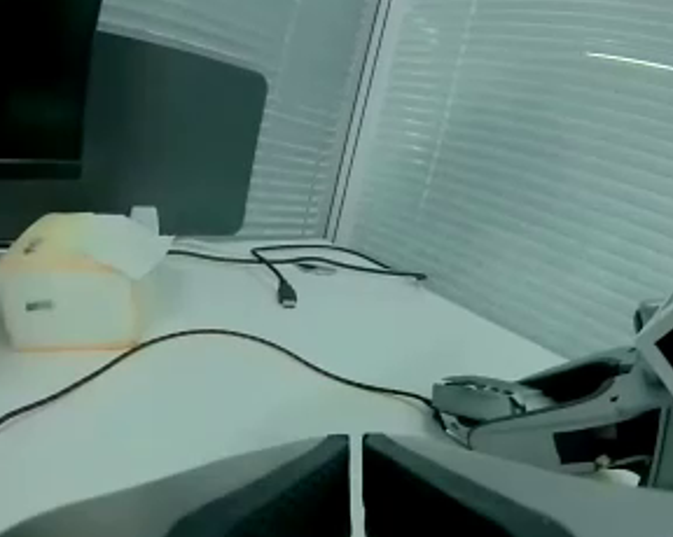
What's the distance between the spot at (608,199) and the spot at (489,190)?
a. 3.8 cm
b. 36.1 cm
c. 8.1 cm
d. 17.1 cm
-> d. 17.1 cm
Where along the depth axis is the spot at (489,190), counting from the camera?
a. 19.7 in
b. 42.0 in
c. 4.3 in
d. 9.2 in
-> a. 19.7 in
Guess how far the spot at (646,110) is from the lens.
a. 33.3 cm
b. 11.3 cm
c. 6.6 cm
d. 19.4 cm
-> a. 33.3 cm
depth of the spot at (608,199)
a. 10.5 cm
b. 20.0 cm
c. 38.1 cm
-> c. 38.1 cm
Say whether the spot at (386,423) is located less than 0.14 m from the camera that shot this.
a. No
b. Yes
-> a. No
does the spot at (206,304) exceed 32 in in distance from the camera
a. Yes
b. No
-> b. No
